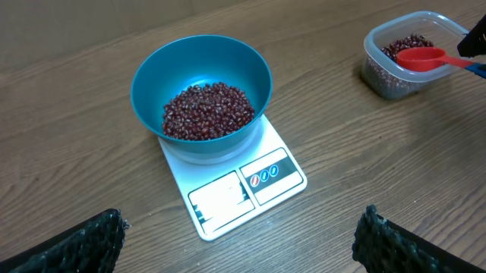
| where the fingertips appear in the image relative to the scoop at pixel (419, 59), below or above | Below. |
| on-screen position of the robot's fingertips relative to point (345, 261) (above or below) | Above. |
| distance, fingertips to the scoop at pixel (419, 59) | 444 millimeters. |
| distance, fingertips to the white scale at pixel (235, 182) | 222 millimeters. |
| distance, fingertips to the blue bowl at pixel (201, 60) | 306 millimeters. |
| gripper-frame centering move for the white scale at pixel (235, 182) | 10 millimeters to the left, 119 millimeters down. |
